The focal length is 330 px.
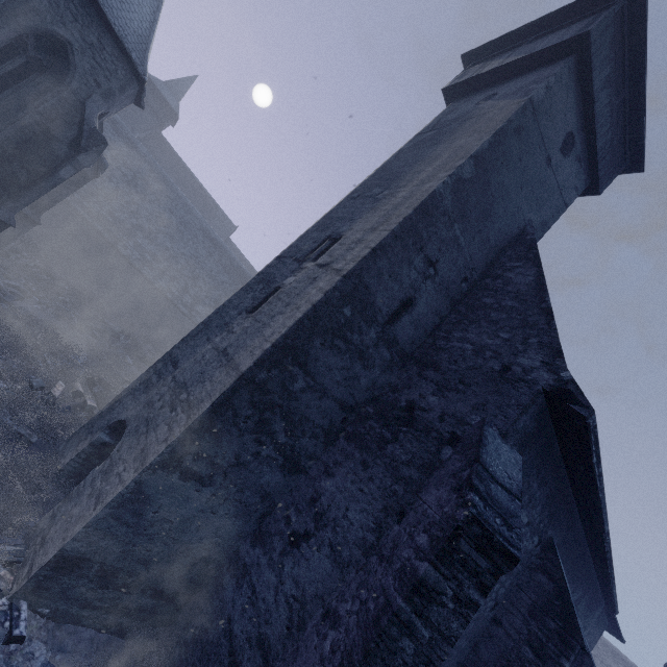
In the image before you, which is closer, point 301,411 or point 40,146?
point 301,411

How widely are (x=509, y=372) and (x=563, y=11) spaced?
9104mm

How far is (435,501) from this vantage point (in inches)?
168

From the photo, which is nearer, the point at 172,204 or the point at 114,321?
the point at 114,321

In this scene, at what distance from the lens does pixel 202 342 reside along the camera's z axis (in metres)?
6.91

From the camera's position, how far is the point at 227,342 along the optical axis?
624 cm

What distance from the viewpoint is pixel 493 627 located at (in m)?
6.59

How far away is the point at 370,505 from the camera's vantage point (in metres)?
5.17

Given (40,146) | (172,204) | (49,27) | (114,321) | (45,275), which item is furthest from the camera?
(172,204)

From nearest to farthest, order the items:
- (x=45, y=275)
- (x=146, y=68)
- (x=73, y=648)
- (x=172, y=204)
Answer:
(x=73, y=648)
(x=146, y=68)
(x=45, y=275)
(x=172, y=204)

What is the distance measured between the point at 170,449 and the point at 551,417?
598 cm

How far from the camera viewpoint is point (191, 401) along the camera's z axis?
5.35 meters

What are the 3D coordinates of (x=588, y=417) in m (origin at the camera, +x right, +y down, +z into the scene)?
(3.44, 1.13, 4.50)

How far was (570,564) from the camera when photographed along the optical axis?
8.48m

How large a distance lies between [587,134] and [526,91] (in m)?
2.27

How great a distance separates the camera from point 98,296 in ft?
60.2

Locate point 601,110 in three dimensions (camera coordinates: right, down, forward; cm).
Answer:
(633, -525, 787)

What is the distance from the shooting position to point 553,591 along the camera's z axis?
255 inches

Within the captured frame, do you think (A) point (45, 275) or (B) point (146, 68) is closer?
(B) point (146, 68)

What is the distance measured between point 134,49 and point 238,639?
44.1ft

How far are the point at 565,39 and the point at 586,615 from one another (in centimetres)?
1653

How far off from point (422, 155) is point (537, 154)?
2473 millimetres

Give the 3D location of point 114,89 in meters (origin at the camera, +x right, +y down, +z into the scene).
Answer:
(-6.05, -6.74, 9.20)
